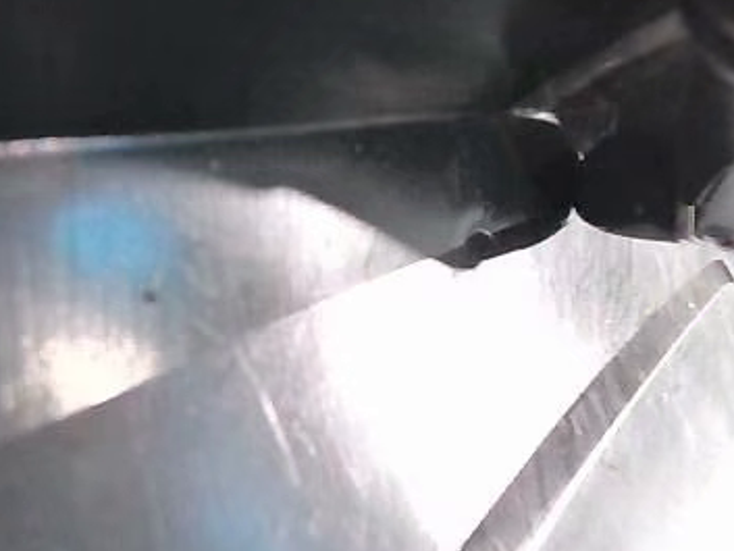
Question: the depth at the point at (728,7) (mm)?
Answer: Around 59 mm.

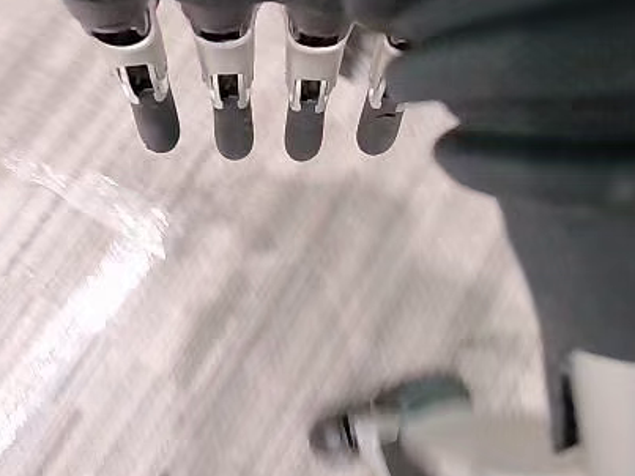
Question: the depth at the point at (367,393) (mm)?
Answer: Around 565 mm.

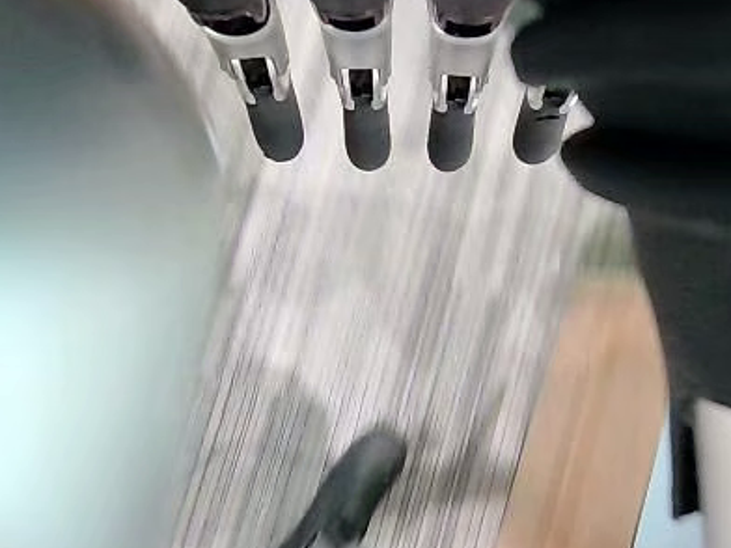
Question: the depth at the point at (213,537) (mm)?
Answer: Around 567 mm.

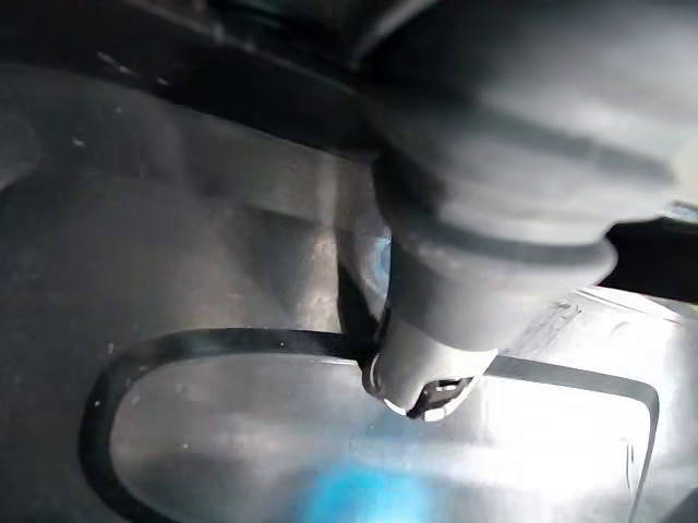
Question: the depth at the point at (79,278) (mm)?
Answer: Around 122 mm.

